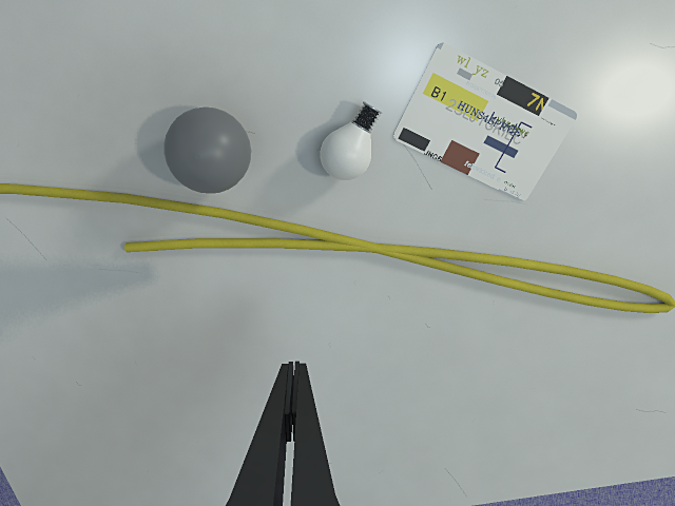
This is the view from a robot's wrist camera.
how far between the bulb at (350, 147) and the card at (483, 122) approx. 78 millimeters
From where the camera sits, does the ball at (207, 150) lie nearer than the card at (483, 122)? yes
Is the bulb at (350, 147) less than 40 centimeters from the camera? yes
